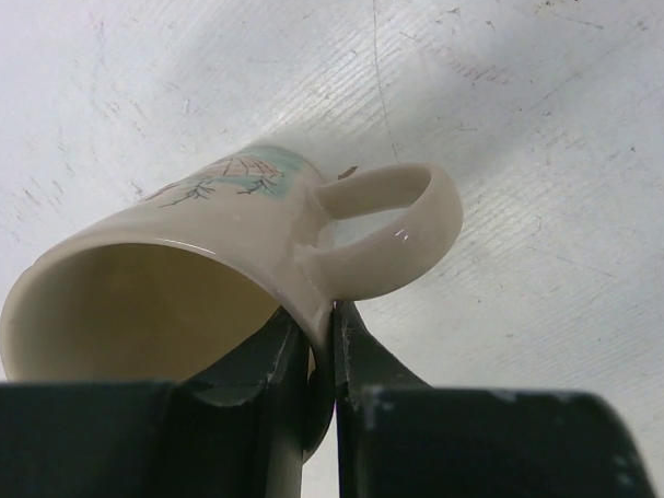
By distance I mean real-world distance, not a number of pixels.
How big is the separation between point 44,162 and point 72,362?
164mm

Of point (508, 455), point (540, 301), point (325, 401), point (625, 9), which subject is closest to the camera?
point (508, 455)

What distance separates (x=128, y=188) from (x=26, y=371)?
14.3 cm

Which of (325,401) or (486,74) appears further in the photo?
(486,74)

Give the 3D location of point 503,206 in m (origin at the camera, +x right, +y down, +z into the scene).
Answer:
(0.089, -0.022, 0.220)

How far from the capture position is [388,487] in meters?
0.031

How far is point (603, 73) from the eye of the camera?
19.3cm

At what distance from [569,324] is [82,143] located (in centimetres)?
29.5

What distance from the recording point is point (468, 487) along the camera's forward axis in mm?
29

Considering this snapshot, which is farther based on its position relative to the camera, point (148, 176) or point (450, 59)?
point (148, 176)

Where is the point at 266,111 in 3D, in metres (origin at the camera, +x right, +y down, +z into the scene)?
(-0.034, -0.071, 0.224)

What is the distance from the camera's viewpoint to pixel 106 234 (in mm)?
107

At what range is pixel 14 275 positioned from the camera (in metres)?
0.290

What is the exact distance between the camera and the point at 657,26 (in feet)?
0.602

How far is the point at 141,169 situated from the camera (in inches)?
9.71

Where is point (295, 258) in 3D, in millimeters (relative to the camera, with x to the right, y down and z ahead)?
(-10, 3, 123)

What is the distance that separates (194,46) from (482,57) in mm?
142

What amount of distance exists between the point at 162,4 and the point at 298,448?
21.5 centimetres

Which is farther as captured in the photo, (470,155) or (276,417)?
(470,155)

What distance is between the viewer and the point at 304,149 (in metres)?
0.228

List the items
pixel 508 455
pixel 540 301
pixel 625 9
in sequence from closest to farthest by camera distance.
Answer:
pixel 508 455
pixel 625 9
pixel 540 301

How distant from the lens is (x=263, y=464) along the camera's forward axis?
6.4 centimetres

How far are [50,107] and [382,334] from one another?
0.758 ft
